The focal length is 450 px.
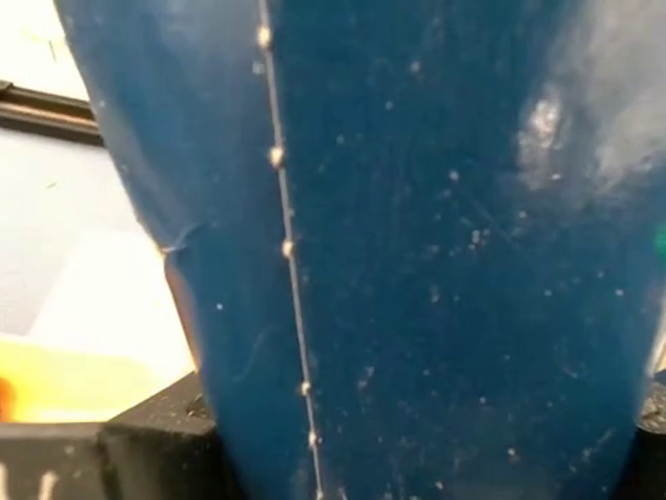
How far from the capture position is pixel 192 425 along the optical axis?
5.7cm

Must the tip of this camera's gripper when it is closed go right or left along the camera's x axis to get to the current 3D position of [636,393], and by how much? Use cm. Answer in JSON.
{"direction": "right", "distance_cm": 2.2}

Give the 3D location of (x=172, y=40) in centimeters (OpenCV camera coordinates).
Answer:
(-1.6, -2.0, 4.5)

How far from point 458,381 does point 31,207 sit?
56.3cm

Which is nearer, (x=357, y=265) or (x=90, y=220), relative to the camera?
(x=357, y=265)

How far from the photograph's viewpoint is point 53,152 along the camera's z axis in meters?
0.57

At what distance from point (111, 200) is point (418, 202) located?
0.55m

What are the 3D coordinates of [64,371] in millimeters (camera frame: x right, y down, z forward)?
(-191, 87, 326)

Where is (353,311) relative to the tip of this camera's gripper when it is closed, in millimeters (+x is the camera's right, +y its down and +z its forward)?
(-13, -13, -57)

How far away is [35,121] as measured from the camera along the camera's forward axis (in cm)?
58.5

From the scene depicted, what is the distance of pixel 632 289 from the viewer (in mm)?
49

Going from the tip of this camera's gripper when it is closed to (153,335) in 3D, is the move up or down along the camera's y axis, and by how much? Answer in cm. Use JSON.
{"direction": "down", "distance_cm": 5.9}

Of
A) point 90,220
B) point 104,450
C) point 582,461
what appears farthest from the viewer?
point 90,220

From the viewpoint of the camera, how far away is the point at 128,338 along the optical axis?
414mm

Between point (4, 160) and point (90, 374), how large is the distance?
0.35 metres

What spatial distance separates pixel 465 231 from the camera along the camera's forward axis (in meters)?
0.05

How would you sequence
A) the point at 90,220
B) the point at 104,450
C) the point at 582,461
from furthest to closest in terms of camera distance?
the point at 90,220
the point at 582,461
the point at 104,450

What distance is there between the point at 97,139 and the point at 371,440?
0.64 metres

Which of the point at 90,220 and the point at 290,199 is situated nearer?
the point at 290,199

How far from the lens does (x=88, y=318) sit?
0.42m

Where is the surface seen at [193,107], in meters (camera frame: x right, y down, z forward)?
(-0.014, -0.015, 0.047)

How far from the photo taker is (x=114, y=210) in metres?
0.52

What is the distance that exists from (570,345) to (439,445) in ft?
0.07

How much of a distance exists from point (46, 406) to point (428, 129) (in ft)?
1.32

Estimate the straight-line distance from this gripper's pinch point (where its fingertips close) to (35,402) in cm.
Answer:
35.4

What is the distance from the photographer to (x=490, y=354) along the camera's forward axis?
0.170ft

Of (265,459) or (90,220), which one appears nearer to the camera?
(265,459)
